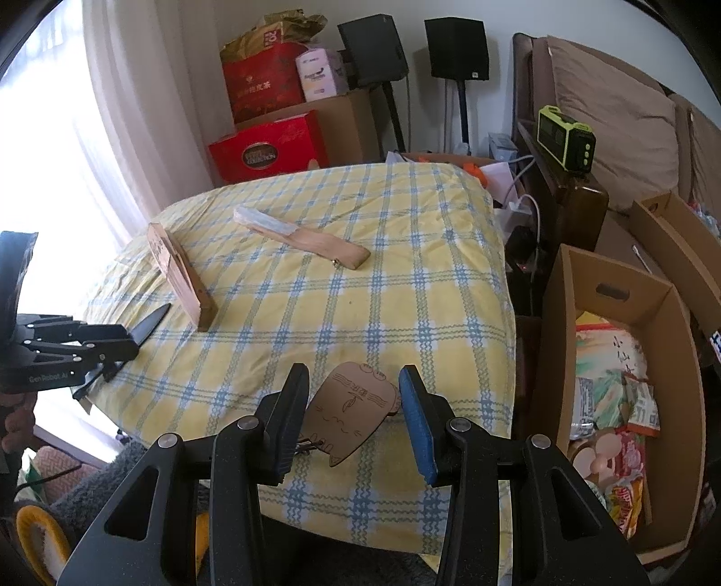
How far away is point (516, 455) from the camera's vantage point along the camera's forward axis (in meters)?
0.064

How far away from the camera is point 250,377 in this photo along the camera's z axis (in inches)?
5.96

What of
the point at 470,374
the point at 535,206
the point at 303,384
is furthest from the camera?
the point at 535,206

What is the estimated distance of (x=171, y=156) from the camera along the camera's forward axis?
50.6 cm

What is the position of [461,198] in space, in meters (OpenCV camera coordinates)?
(0.105, -0.099, 0.245)

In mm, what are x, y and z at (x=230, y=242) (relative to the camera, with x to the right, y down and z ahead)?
(-132, -60, 274)

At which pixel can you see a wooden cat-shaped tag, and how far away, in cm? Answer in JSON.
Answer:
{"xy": [352, 410], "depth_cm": 11.5}

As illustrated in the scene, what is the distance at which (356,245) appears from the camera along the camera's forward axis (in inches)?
8.40

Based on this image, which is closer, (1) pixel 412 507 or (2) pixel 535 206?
(1) pixel 412 507

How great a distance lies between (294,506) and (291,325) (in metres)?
0.111

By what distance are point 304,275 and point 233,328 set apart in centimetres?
6.7

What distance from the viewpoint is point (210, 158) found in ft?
2.093

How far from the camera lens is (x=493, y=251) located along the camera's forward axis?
20.3 cm

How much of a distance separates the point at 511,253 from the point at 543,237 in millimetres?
81

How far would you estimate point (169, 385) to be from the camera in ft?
0.507

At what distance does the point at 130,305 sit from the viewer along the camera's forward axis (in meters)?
0.236

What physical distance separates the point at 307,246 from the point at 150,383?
6.69 inches

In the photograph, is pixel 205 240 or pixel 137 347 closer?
pixel 137 347
